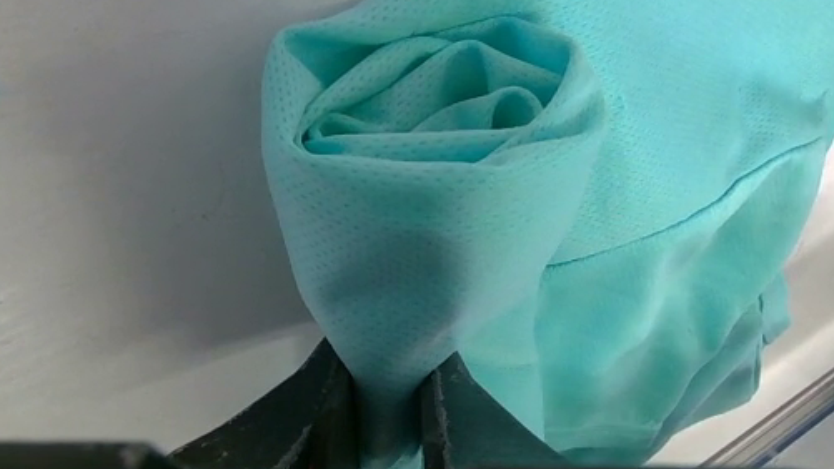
- How much lateral travel brings the tool tip in line with the fabric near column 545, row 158? No need to be exact.
- Right: 3 cm
